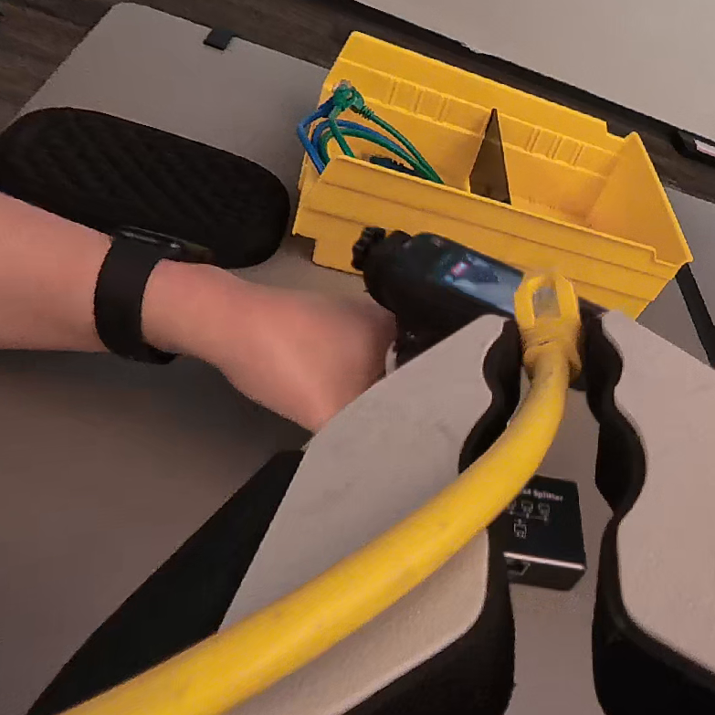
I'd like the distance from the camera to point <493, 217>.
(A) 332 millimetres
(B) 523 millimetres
B

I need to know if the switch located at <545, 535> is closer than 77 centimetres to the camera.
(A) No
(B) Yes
B

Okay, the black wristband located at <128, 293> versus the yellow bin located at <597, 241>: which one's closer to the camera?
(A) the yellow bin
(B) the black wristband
B

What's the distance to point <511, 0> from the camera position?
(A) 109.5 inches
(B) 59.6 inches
A

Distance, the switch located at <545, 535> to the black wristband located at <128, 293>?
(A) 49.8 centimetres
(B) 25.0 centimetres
B

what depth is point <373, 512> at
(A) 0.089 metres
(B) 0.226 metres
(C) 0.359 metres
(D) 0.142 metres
A

